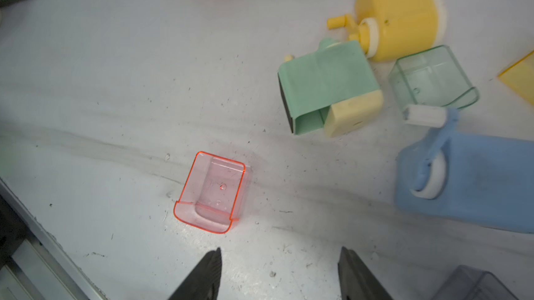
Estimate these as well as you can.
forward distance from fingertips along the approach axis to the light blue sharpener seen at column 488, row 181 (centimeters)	4.0
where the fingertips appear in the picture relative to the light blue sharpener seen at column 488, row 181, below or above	below
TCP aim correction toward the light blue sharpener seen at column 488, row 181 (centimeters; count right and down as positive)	[12.3, -1.3]
